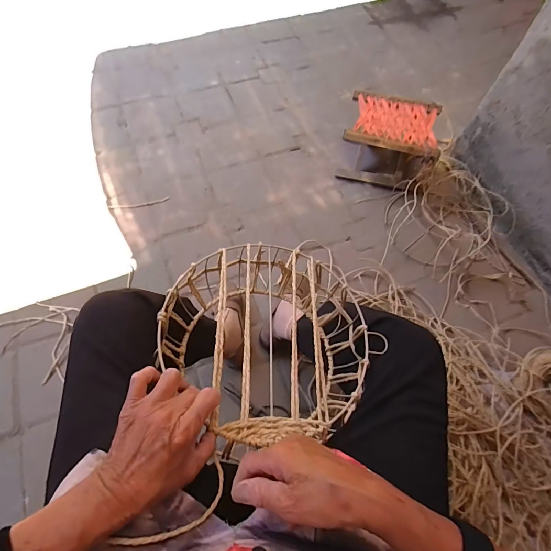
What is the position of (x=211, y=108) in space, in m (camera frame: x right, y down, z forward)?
(-0.251, -0.657, 1.311)

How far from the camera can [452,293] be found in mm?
1019

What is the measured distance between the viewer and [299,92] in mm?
1406

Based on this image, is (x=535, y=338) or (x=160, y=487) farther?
(x=535, y=338)

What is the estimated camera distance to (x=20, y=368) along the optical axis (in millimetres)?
827

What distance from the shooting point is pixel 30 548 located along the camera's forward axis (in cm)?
25.5

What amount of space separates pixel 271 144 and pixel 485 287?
87.3 centimetres

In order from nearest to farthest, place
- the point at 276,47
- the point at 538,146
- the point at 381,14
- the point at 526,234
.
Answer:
the point at 538,146 → the point at 526,234 → the point at 276,47 → the point at 381,14

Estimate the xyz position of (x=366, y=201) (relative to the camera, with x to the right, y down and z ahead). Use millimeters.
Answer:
(311, -252, 1142)

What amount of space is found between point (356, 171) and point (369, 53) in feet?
2.522

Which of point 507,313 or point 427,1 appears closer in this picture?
point 507,313

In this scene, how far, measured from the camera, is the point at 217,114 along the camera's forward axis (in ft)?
4.256

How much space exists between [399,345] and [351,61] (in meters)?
1.506

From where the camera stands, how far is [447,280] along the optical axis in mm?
1016

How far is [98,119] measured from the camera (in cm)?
122.9

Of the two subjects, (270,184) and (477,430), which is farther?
(270,184)

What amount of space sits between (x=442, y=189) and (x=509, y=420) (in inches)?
28.56

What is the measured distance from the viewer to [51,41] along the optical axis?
5.273ft

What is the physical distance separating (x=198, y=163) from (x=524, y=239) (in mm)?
1111

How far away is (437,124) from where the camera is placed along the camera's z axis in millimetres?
1364

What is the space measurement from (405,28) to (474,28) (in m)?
0.343

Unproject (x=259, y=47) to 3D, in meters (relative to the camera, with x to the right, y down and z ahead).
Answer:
(-0.074, -1.017, 1.488)

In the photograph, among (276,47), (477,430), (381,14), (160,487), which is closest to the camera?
(160,487)
